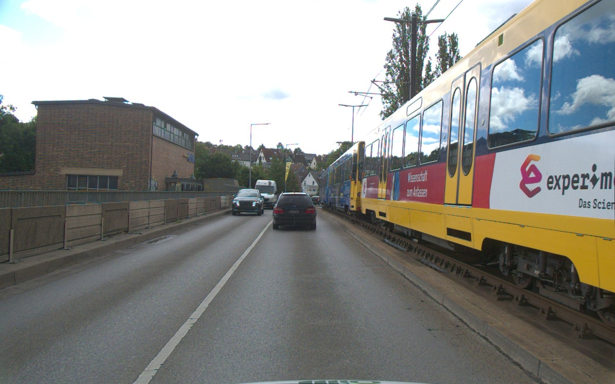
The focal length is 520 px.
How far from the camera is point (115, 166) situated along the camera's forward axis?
5015 cm

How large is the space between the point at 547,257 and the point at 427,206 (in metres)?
4.21

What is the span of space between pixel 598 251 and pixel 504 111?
802cm

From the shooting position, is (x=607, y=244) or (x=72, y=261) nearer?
(x=607, y=244)

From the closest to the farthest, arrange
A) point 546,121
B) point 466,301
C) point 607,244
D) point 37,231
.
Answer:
point 607,244 < point 546,121 < point 466,301 < point 37,231

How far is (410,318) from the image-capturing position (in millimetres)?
6501

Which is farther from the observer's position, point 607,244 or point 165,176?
point 165,176

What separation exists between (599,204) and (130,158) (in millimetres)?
50042

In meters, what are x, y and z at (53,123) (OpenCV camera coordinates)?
(-25.03, -6.08, 49.96)

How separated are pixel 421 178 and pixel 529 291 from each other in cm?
426

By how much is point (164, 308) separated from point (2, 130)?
265 feet

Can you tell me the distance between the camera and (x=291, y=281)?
9042 millimetres

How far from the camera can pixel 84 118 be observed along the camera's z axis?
164ft

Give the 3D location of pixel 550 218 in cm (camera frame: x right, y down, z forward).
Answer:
(245, 29, 532)

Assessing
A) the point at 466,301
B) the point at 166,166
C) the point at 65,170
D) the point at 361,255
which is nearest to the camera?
the point at 466,301

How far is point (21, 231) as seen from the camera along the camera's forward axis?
9242 mm

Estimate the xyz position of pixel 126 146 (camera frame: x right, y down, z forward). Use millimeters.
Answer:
(-18100, -3959, 50186)

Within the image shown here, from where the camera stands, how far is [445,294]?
7.25 metres

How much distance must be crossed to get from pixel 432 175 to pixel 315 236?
8.82 metres

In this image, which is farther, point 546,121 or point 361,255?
point 361,255

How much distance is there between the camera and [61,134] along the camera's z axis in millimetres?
49958

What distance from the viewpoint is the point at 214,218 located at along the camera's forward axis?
27907 millimetres

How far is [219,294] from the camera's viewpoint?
25.8 ft
